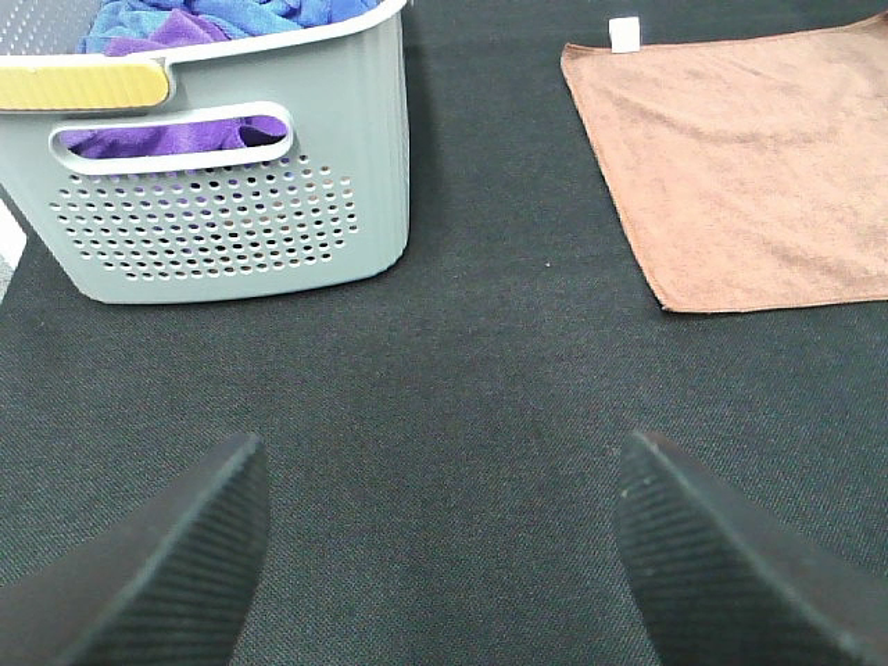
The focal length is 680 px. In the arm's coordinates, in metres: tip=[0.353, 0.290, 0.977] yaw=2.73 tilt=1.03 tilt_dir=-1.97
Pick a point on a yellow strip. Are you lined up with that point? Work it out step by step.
Yellow strip: at (82, 85)
Where the gripper would land if lowered straight down: below the image
Gap right in the image ~ -0.167 m
Gap up in the image ~ 0.229 m
Image right, in the arm's axes = (cos(yaw), sin(yaw)) = (cos(2.73), sin(2.73)) = (-0.916, 0.400)
Image up, in the arm's axes = (-sin(yaw), cos(yaw)) = (-0.400, -0.916)
Move = gap right * image right + gap up * image up = -0.167 * (-0.916, 0.400) + 0.229 * (-0.400, -0.916) = (0.061, -0.277) m
Target = tip + move = (0.353, 0.290) + (0.061, -0.277) = (0.414, 0.013) m
Distance to move = sqrt(0.061**2 + (-0.277)**2) = 0.284 m
Lined up (within 0.02 m)? 0.284 >= 0.02, so no
